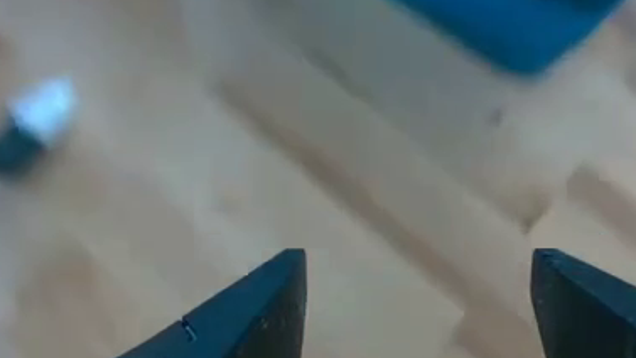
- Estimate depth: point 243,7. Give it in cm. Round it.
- Approximately 27 cm.
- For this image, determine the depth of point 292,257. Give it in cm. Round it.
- Depth: 10 cm.
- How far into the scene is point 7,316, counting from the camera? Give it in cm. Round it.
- It's about 24 cm away.
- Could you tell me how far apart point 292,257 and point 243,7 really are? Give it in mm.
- Straight line: 200 mm.
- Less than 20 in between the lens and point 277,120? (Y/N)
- Y
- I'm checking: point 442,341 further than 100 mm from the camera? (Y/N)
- Y
